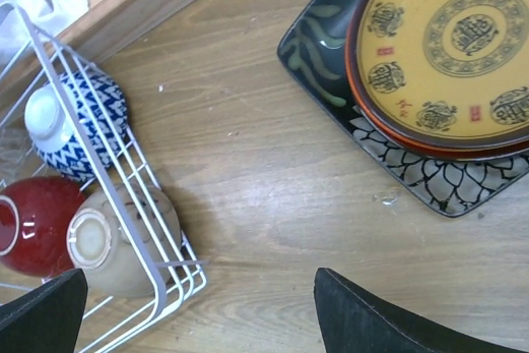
By how much should the gripper move forward to bring its tips level with the cup at pixel column 27, row 217? Answer in a sentence.
Answer:
The axial distance from the jaws to the cup at pixel column 27, row 217 is 173 mm.
The yellow plate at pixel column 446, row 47 sits on which side of the fingers, left or right? Answer in a sentence.
Answer:
In this image, the yellow plate sits on the gripper's right.
From the wrist camera, does the cup at pixel column 27, row 217 show up left or right of the gripper? Answer in a sentence.
Answer:
Relative to the gripper, the cup at pixel column 27, row 217 is on the left.
Teleop check — nudging the hand 71 mm forward, would it still be short of the yellow plate? Reply YES or NO.
Answer:
YES.
